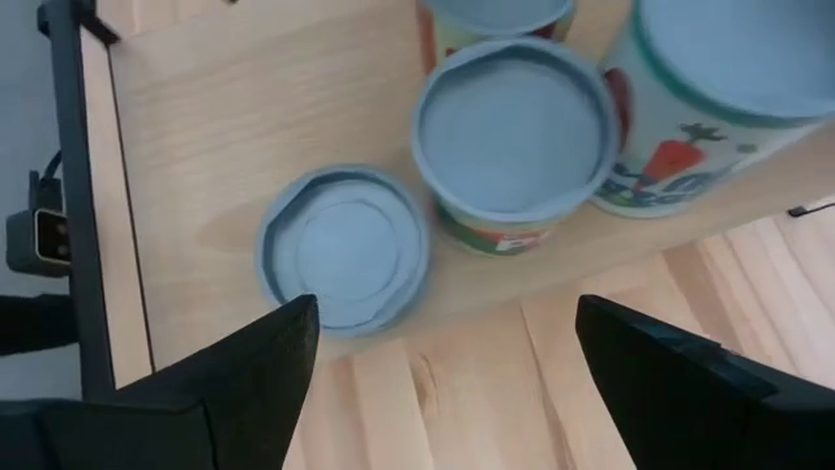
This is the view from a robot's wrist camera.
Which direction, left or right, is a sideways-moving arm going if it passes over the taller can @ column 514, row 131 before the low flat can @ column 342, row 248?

left

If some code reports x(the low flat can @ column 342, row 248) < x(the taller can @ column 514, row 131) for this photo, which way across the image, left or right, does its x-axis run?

right

